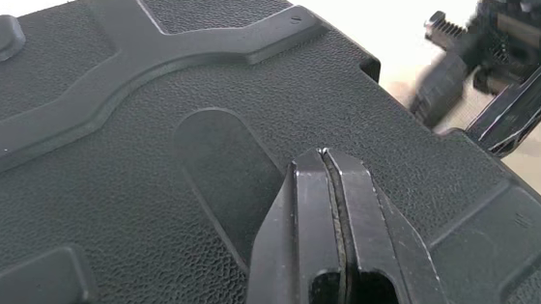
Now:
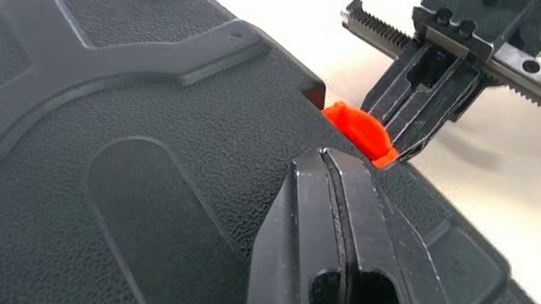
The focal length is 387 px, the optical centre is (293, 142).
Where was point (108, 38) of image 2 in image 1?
[181, 25]
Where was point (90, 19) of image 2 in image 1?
[164, 10]
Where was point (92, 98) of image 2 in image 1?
[171, 76]
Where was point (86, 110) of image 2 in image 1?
[167, 86]
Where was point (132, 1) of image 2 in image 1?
out of view
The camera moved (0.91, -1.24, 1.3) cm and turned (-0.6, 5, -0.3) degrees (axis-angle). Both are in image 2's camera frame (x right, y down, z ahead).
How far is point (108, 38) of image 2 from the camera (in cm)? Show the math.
Match in image 1: (181, 25)
Lens distortion: small
With the camera's turn undone = (181, 25) rotated by (0.6, -5, 0.3) degrees = (144, 16)
Parallax in x = 144 − 108 = 36 px
Pixels from centre = 144 − 293 = -149 px
Depth = (focal length × move right − pixels from centre × move ahead) ÷ parallax = (387 × 0.91 − (-149) × 1.3) ÷ 36 = (352.17 − (-193.7)) ÷ 36 = 545.87 ÷ 36 = 15.2 cm
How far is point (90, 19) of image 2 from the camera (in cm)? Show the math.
Match in image 1: (164, 10)
Lens distortion: small
With the camera's turn undone = (164, 10) rotated by (0.6, -5, 0.3) degrees = (125, 0)
Parallax in x = 125 − 90 = 35 px
Pixels from centre = 125 − 293 = -168 px
Depth = (focal length × move right − pixels from centre × move ahead) ÷ parallax = (387 × 0.91 − (-168) × 1.3) ÷ 35 = (352.17 − (-218.4)) ÷ 35 = 570.57 ÷ 35 = 16.3 cm
